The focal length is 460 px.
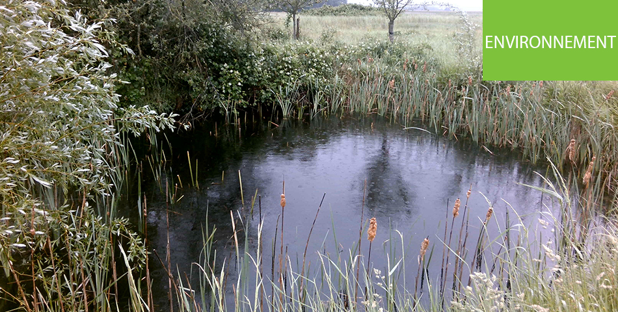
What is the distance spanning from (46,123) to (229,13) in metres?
5.29

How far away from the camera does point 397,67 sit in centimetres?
937

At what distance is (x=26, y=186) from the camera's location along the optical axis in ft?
14.6

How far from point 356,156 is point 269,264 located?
302 cm

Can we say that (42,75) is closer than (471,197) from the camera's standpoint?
Yes

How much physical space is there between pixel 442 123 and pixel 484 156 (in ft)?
5.23

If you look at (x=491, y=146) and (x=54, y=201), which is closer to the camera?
(x=54, y=201)

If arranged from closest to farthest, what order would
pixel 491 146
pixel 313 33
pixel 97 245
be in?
1. pixel 97 245
2. pixel 491 146
3. pixel 313 33

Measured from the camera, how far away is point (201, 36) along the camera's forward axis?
7684 millimetres

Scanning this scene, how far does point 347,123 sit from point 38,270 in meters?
5.85

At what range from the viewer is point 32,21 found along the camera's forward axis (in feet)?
8.21

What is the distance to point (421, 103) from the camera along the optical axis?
8055 millimetres

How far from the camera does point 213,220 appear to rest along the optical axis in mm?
4426

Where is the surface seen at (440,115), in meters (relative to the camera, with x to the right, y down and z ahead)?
(2.12, -0.66, 7.50)

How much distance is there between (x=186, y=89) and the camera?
321 inches

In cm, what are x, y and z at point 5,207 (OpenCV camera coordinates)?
(-216, 37, 330)

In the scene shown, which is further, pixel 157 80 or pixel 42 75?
pixel 157 80

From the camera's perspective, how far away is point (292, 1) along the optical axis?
1364 cm

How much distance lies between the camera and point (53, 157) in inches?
111

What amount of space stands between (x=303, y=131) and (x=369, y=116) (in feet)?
4.97

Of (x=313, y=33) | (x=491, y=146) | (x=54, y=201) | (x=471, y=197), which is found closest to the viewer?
(x=54, y=201)

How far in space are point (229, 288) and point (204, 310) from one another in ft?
2.55

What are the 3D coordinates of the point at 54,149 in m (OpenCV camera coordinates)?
(-1.50, -0.04, 2.75)
